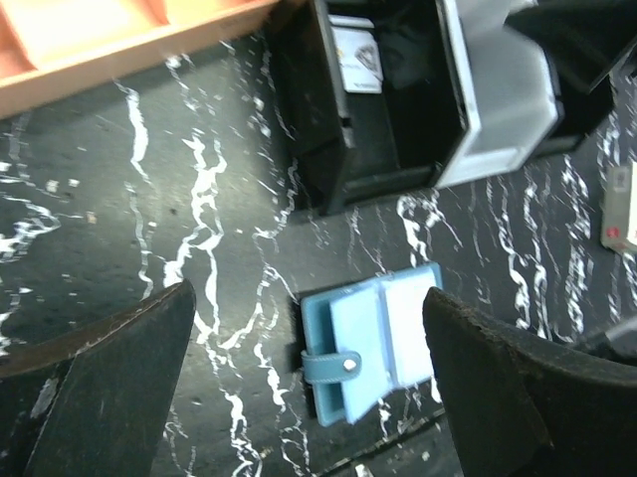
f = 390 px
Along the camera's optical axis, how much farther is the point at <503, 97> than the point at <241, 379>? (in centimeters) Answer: 9.7 cm
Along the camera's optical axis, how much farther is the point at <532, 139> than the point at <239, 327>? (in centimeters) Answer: 8.3 cm
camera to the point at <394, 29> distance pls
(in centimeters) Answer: 33.0 cm
